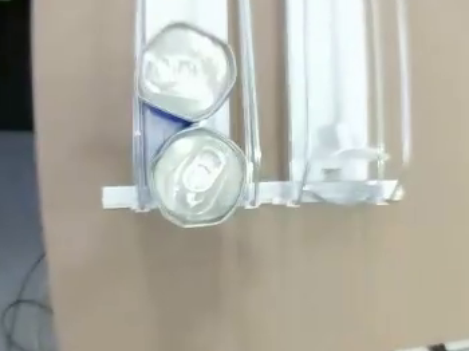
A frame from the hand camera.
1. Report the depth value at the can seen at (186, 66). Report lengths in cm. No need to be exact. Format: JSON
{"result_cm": 24}
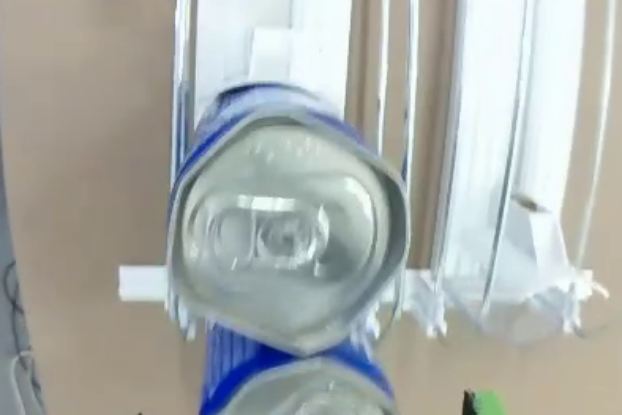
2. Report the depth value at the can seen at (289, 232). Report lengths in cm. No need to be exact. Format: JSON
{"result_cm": 12}
